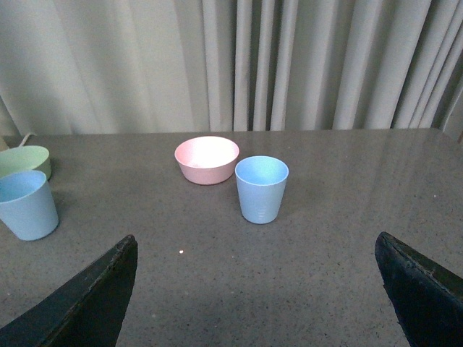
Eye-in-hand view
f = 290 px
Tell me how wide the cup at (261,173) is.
Around 6.4cm.
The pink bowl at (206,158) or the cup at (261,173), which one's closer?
The cup.
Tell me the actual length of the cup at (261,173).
Around 10.3cm.
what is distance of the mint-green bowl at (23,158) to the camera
Around 57.8cm.
